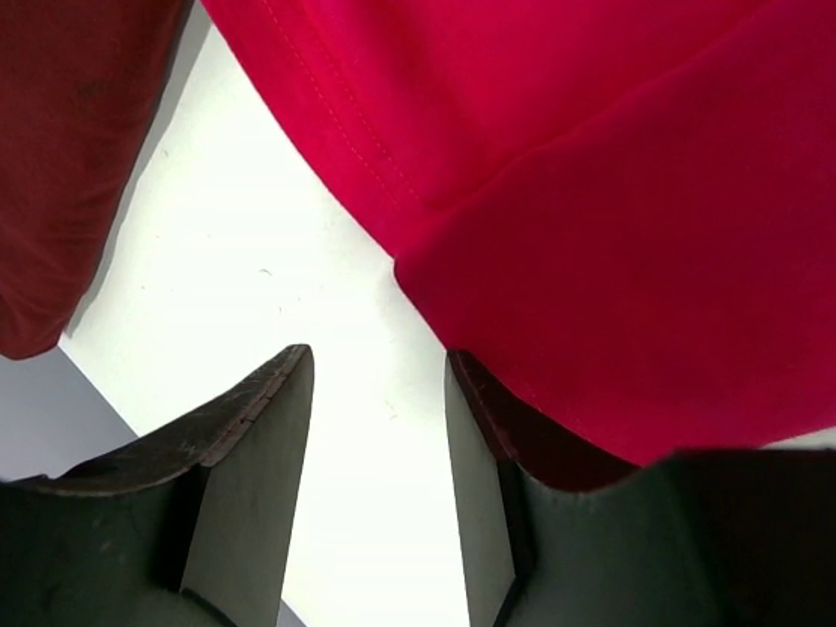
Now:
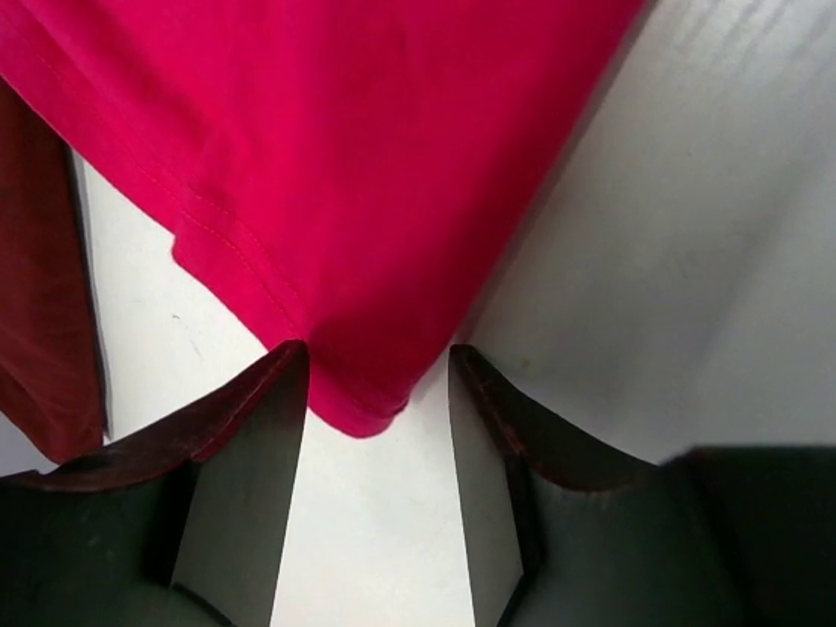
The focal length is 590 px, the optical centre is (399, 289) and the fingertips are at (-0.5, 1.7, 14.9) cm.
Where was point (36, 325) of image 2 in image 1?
[52, 228]
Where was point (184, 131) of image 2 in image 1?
[450, 147]
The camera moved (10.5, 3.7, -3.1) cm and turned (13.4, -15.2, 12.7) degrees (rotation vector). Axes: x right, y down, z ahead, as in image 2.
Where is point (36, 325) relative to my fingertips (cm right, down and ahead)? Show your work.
Same point in image 1: (52, 228)
Lens distortion: small
Corrected for the turn = (52, 228) rotated by (-13.4, 15.2, -12.7) degrees = (244, 420)
Shift in x = 244 - 36 = 208 px
Pixels from centre = 244 - 399 = -155 px
Depth = (focal length · move right - pixels from centre · move ahead) / shift = (590 · 10.5 - (-155) · (-3.1)) / 208 = (6195 - 480.5) / 208 = 5714.5 / 208 = 27.5 cm
Right of the camera ≈ -17.2 cm
Down from the camera ≈ 1.7 cm
From the fingertips = (right, down, depth) - fingertips = (-17.2, 1.7, 27.5) - (-0.5, 1.7, 14.9) = (-16.7, 0.0, 12.6) cm
Between the fingers? no
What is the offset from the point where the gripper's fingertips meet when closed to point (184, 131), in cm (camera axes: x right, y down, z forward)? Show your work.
Same point in image 1: (450, 147)
Lens distortion: small
Corrected for the turn = (450, 147) rotated by (-13.4, 15.2, -12.7) degrees = (592, 258)
Shift in x = 592 - 184 = 408 px
Pixels from centre = 592 - 399 = 193 px
Depth = (focal length · move right - pixels from centre · move ahead) / shift = (590 · 10.5 - 193 · (-3.1)) / 408 = (6195 - (-598.3)) / 408 = 6793.3 / 408 = 16.7 cm
Right of the camera = (x - centre x) · depth / focal length = (184 - 399) · 16.7 / 590 = -6.1 cm
Down from the camera = (y - centre y) · depth / focal length = (131 - 289) · 16.7 / 590 = -4.5 cm
From the fingertips = (right, down, depth) - fingertips = (-6.1, -4.5, 16.7) - (-0.5, 1.7, 14.9) = (-5.6, -6.2, 1.8) cm
Between the fingers? no
